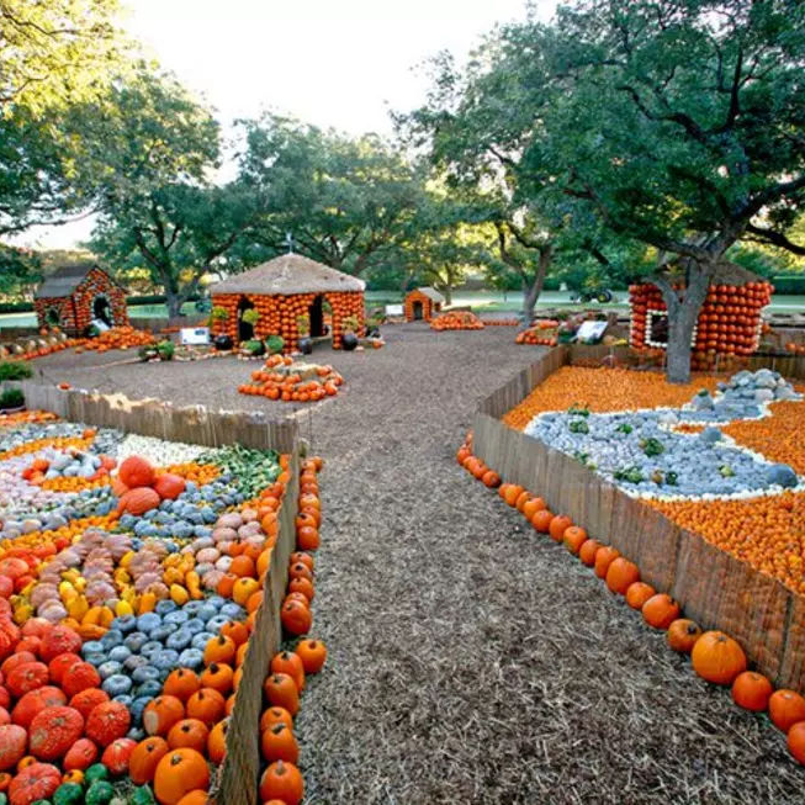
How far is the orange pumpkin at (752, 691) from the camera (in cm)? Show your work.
Edge pixels: (730, 690), (773, 690)
Physical size ≈ 29.9 cm
Size in pixels = 773 - 730 = 43 px
Focal length ≈ 550 px
Depth = focal length × physical size / size in pixels = 550 × 29.9 / 43 = 382.4 cm
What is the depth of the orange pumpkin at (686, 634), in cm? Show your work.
Edge pixels: (691, 620), (674, 651)
Physical size ≈ 28.6 cm
Size in pixels = √((691 - 674)² + (651 - 620)²) = 35 px
Depth = focal length × physical size / size in pixels = 550 × 28.6 / 35 = 449.4 cm
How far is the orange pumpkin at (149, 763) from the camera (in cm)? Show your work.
Edge pixels: (160, 737), (133, 782)
Physical size ≈ 32.0 cm
Size in pixels = √((160 - 133)² + (782 - 737)²) = 52 px
Depth = focal length × physical size / size in pixels = 550 × 32.0 / 52 = 338.5 cm
